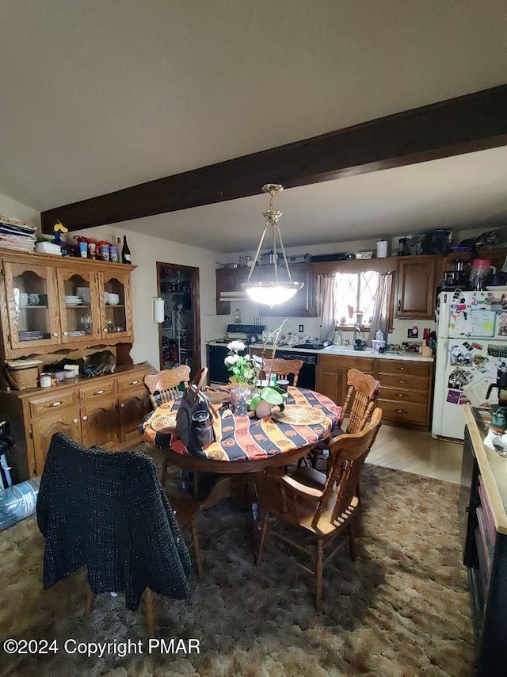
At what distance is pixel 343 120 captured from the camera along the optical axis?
4.87 ft

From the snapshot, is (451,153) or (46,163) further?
(46,163)

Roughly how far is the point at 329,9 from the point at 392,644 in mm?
2479

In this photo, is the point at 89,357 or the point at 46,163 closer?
the point at 46,163

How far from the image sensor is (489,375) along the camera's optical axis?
3.05 m

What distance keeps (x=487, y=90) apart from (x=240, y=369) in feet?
6.07

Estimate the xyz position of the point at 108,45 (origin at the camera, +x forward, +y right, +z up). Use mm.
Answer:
(1214, -579, 1172)

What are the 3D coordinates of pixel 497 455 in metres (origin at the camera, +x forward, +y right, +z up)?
(1.36, 1.09, -0.52)

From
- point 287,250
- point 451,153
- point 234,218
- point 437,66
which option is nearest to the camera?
point 437,66

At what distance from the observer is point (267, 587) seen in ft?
5.23

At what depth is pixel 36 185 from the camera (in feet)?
7.85

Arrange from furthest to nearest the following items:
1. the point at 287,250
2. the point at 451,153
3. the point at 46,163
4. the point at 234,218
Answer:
1. the point at 287,250
2. the point at 234,218
3. the point at 46,163
4. the point at 451,153

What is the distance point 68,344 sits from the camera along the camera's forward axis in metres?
2.76

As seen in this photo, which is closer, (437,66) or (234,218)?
(437,66)

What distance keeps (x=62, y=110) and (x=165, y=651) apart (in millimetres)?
2648

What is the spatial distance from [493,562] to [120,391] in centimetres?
293

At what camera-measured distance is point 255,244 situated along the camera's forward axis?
4469 mm

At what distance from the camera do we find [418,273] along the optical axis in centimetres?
362

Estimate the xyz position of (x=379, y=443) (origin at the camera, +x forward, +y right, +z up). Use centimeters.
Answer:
(327, 135, -113)

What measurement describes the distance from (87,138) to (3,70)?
1.55 ft

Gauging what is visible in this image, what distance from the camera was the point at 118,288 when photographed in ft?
10.7

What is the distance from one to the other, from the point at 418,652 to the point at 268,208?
2952 millimetres

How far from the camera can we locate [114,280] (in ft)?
10.5
